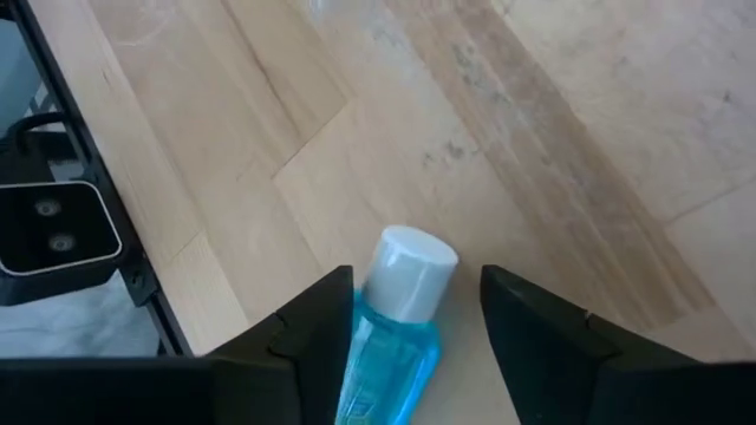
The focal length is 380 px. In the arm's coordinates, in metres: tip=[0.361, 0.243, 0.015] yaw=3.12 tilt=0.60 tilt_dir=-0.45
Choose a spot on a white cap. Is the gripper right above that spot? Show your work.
White cap: pixel (416, 260)
Going straight down, the gripper lands at: (416, 278)
Offset right in the picture ≈ 0.003 m
Offset up in the picture ≈ 0.007 m
Picture right, in the arm's axes = (cos(yaw), sin(yaw)) = (cos(3.12), sin(3.12)) = (-1.000, 0.022)
Picture up, in the arm's axes = (-sin(yaw), cos(yaw)) = (-0.022, -1.000)
Move = offset right * picture right + offset up * picture up = 0.003 * (-1.000, 0.022) + 0.007 * (-0.022, -1.000) = (-0.003, -0.007) m
New position = tip + move = (0.361, 0.243) + (-0.003, -0.007) = (0.358, 0.236) m
Distance to move = sqrt((-0.003)^2 + (-0.007)^2) = 0.008 m
Lined up (within 0.02 m)? 0.008 < 0.02, so yes
